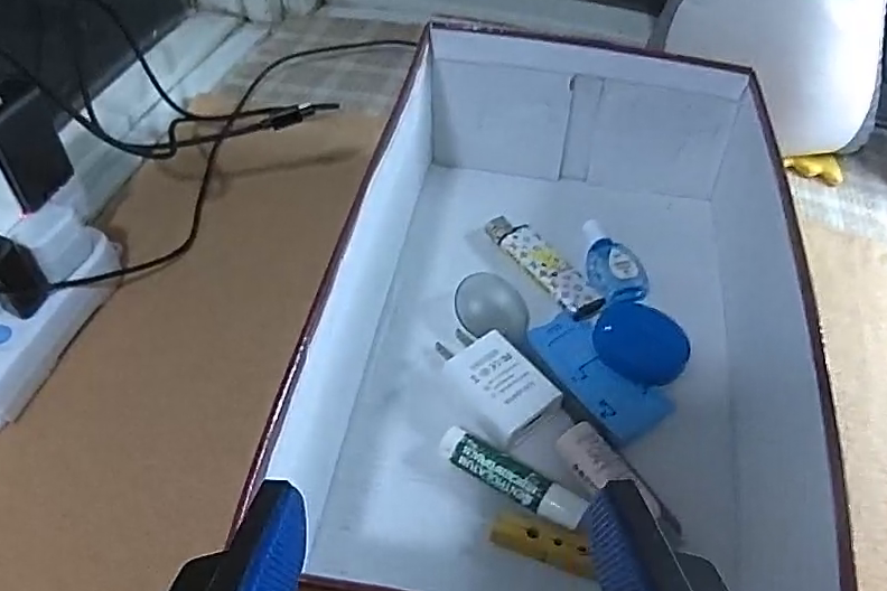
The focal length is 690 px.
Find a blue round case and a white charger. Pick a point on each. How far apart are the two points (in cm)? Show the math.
Blue round case: at (643, 341), depth ≈ 33.6 cm
White charger: at (503, 381), depth ≈ 31.2 cm
Offset across the image ≈ 7.5 cm
Depth offset = 33.6 − 31.2 = 2.4 cm
Distance = √(offset across the image² + depth offset²) = √(7.5² + 2.4²) = 7.9 cm
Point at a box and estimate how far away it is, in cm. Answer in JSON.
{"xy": [811, 358], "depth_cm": 22.9}
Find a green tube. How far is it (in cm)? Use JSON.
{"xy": [503, 470], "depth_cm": 29.3}
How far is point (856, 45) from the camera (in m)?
0.38
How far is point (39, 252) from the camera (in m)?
0.33
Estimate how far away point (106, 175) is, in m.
0.43
